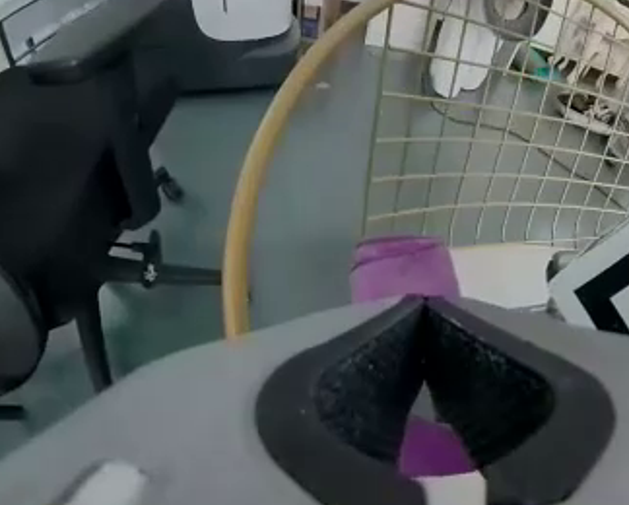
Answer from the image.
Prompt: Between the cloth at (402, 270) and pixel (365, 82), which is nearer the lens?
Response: the cloth at (402, 270)

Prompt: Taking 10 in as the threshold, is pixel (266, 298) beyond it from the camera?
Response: yep

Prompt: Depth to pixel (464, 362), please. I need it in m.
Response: approximately 0.08 m

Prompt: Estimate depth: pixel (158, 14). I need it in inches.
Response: approximately 10 in

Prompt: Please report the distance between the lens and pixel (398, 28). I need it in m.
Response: approximately 1.28 m

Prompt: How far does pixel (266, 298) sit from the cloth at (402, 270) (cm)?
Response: approximately 60 cm

